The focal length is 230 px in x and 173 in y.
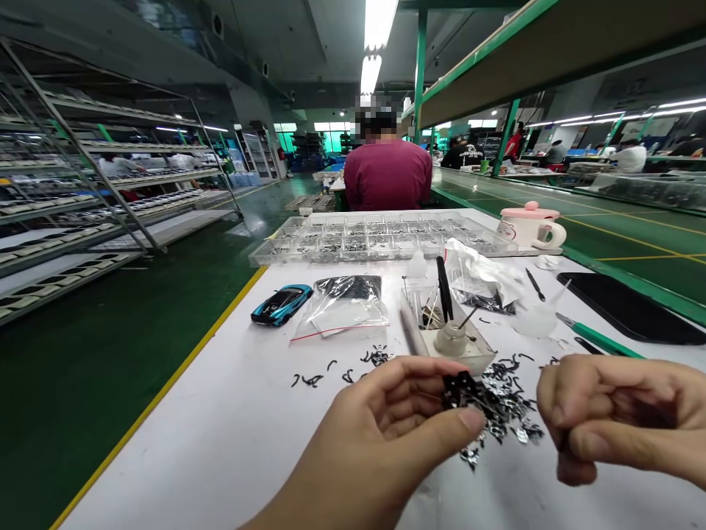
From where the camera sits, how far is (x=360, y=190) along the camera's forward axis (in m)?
1.108

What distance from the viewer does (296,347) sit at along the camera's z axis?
273 mm

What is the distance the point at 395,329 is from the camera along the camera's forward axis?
286 millimetres

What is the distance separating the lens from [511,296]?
0.305m

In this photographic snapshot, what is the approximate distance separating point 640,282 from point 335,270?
0.518m

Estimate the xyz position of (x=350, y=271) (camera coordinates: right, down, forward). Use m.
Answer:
(-0.003, 0.016, 0.426)

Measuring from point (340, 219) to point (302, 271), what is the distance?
31.8 centimetres

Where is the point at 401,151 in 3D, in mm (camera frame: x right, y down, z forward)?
(215, -659, 1007)

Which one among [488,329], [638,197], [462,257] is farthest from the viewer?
[638,197]

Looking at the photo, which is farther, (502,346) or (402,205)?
(402,205)

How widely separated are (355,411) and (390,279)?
0.941 ft

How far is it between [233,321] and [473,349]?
0.292 metres

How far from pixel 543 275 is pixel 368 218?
464mm

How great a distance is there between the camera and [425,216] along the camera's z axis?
0.671m

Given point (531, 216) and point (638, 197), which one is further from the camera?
point (638, 197)

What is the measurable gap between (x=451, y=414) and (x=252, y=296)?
329 mm

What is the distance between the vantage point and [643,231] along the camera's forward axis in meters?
0.585

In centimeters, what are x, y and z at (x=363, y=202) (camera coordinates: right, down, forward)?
(5.4, -41.4, 117.0)

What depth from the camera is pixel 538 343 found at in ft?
0.826

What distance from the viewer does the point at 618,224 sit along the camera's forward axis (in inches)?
25.14

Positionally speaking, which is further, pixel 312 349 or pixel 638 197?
pixel 638 197

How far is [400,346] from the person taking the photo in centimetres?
26.2

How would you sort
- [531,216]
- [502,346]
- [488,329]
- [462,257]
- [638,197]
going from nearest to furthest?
[502,346]
[488,329]
[462,257]
[531,216]
[638,197]
